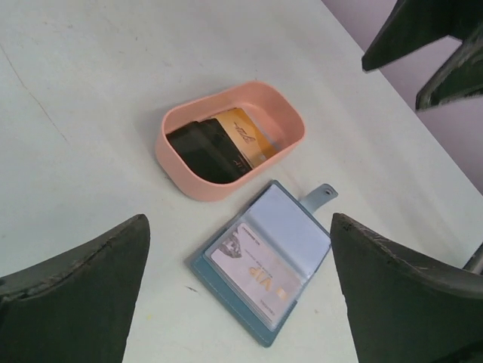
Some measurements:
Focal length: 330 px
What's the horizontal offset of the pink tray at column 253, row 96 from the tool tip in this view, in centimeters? Around 1.7 cm right.
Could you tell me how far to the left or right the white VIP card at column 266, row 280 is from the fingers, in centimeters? 2.5 cm right.
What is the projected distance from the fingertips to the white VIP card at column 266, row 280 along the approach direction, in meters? 0.046 m ahead.
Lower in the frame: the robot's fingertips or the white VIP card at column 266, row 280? In the frame, the white VIP card at column 266, row 280 appears lower than the robot's fingertips.
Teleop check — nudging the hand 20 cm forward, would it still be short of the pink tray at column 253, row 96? yep
